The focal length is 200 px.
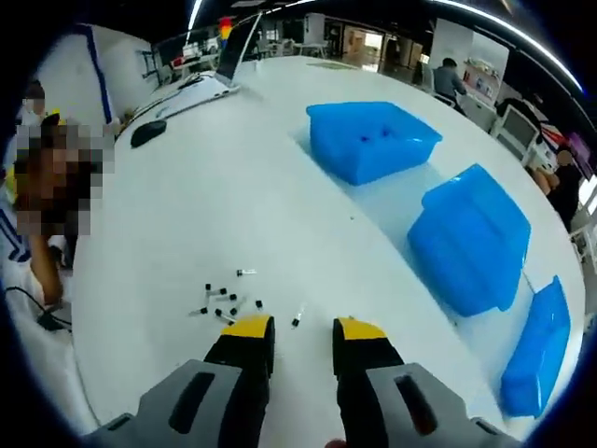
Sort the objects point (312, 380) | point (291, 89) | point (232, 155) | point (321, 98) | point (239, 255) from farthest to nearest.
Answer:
point (291, 89), point (321, 98), point (232, 155), point (239, 255), point (312, 380)

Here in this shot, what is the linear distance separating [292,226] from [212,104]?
44.4 cm

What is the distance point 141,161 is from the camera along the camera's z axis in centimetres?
26.5

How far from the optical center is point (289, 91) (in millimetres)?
428

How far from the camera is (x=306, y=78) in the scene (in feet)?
1.74

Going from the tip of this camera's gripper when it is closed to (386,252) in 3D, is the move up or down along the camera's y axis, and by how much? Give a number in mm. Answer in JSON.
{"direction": "up", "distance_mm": 31}

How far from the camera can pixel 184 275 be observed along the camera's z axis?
5.87 inches

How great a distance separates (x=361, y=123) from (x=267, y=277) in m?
0.27

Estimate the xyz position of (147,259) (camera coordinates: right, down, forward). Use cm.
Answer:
(-16.0, 3.4, 15.6)

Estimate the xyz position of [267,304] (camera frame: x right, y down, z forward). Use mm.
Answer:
(-27, 60, 139)

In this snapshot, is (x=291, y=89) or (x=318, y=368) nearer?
(x=318, y=368)

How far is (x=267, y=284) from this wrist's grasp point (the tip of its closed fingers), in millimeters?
46

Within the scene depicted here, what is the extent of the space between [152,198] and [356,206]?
25.6cm

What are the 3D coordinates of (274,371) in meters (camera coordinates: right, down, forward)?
(-0.020, 0.102, 0.109)

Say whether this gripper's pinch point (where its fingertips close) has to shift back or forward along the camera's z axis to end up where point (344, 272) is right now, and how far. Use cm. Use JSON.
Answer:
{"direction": "forward", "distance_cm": 2.8}

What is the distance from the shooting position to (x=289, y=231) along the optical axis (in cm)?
17.8

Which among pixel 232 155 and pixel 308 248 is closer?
pixel 308 248

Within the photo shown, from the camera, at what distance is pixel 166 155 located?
265 mm

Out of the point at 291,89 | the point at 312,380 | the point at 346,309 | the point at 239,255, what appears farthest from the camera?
the point at 291,89

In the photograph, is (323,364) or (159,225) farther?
(159,225)

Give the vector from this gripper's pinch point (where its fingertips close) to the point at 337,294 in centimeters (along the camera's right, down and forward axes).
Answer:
(1.5, -0.2, 1.7)

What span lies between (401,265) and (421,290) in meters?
0.03

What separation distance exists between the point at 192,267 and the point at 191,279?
0.01 metres

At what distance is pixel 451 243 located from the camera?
12.3 centimetres

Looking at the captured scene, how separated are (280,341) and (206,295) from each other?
70 mm

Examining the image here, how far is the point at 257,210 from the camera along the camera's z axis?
192 millimetres

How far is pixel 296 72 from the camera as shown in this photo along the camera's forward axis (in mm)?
615
